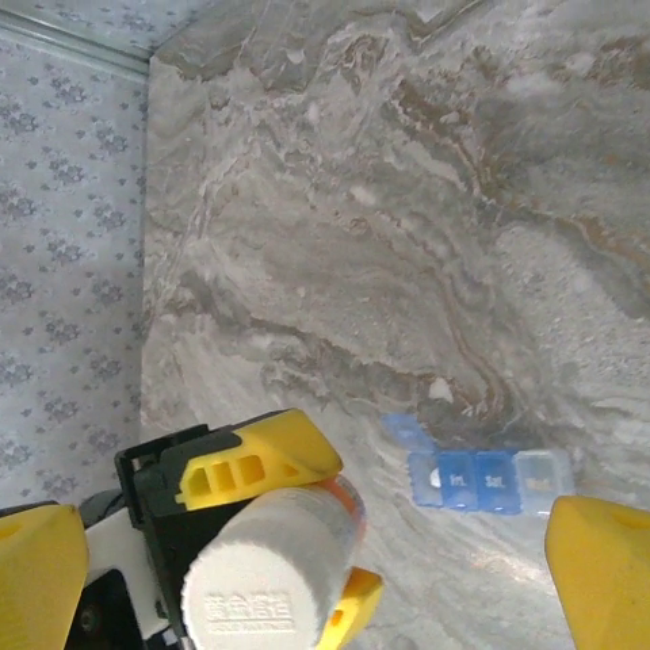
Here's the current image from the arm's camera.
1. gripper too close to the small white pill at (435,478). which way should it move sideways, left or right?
left
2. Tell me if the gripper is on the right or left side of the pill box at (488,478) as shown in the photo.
left
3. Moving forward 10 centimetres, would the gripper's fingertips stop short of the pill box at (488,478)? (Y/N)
Y
